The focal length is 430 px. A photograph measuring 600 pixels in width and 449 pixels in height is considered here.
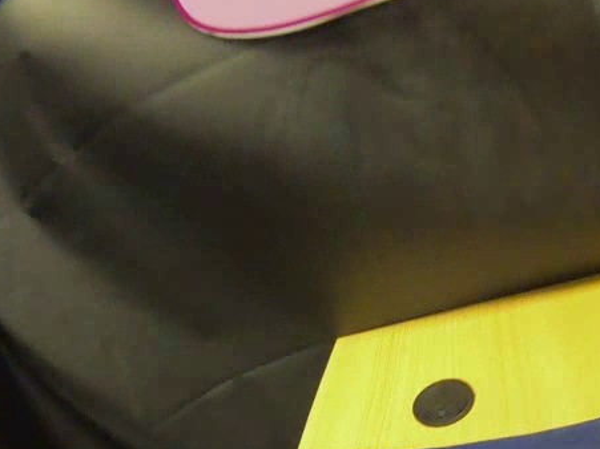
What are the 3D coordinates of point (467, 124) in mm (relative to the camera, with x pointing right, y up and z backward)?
(117, 90, -298)

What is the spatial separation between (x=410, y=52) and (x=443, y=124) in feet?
0.227

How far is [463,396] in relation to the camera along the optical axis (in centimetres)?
29.3

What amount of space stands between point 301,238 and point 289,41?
7.79 inches

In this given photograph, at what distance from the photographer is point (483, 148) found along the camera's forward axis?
0.303 m

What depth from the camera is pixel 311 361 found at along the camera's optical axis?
0.486m

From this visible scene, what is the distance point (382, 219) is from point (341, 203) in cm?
3.9

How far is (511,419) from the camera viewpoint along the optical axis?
24.5 cm

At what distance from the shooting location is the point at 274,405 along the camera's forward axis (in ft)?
1.701

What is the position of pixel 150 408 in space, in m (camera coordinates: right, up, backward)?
(-0.239, -0.262, -0.538)

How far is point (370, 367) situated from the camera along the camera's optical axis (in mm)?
396

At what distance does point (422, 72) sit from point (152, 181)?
270mm

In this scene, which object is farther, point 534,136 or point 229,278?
point 229,278

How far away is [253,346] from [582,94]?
44.6cm

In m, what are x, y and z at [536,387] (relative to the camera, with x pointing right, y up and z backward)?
(0.173, -0.140, -0.261)

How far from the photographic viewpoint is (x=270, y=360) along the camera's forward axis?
502 millimetres

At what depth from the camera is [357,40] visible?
0.293 meters

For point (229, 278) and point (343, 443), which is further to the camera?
point (229, 278)

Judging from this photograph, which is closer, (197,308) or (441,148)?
(441,148)

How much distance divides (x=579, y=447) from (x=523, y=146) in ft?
0.831

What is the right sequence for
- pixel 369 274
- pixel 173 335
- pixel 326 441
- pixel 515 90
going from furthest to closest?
1. pixel 173 335
2. pixel 369 274
3. pixel 326 441
4. pixel 515 90

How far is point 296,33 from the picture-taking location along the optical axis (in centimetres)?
30.4

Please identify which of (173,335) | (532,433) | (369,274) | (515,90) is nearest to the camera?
(532,433)
